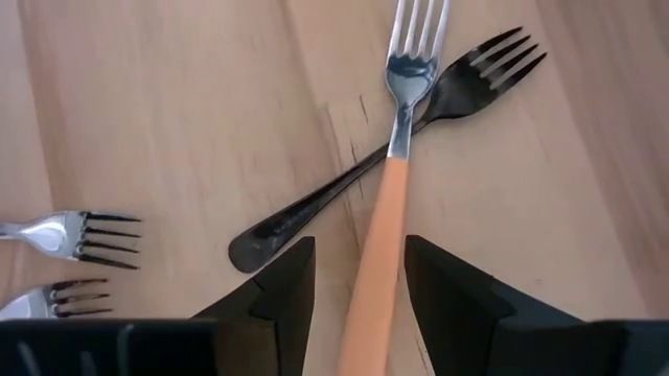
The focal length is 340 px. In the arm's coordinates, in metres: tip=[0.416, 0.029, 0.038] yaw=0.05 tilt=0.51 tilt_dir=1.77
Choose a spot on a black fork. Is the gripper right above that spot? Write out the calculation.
Black fork: at (361, 169)
Going straight down, the gripper lands at: (363, 245)
Gap right in the picture ≈ -0.001 m
Gap up in the picture ≈ 0.034 m
Picture right, in the arm's axes = (cos(yaw), sin(yaw)) = (cos(0.05), sin(0.05)) = (0.999, 0.050)
Picture up, in the arm's axes = (-sin(yaw), cos(yaw)) = (-0.050, 0.999)
Move = gap right × picture right + gap up × picture up = -0.001 × (0.999, 0.050) + 0.034 × (-0.050, 0.999) = (-0.003, 0.034) m
Goal = tip + move = (0.416, 0.029) + (-0.003, 0.034) = (0.413, 0.063) m
Length of the move = √((-0.003)² + 0.034²) = 0.034 m
Lined up (within 0.02 m)? 0.034 ≥ 0.02, so no
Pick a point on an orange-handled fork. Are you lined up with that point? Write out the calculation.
Orange-handled fork: at (389, 198)
Going straight down, the gripper lands at: (363, 245)
Gap right in the picture ≈ 0.011 m
Gap up in the picture ≈ 0.019 m
Picture right, in the arm's axes = (cos(yaw), sin(yaw)) = (cos(0.05), sin(0.05)) = (0.999, 0.050)
Picture up, in the arm's axes = (-sin(yaw), cos(yaw)) = (-0.050, 0.999)
Move = gap right × picture right + gap up × picture up = 0.011 × (0.999, 0.050) + 0.019 × (-0.050, 0.999) = (0.010, 0.020) m
Goal = tip + move = (0.416, 0.029) + (0.010, 0.020) = (0.426, 0.049) m
Length of the move = √(0.010² + 0.020²) = 0.022 m
Lined up (within 0.02 m)? 0.022 ≥ 0.02, so no
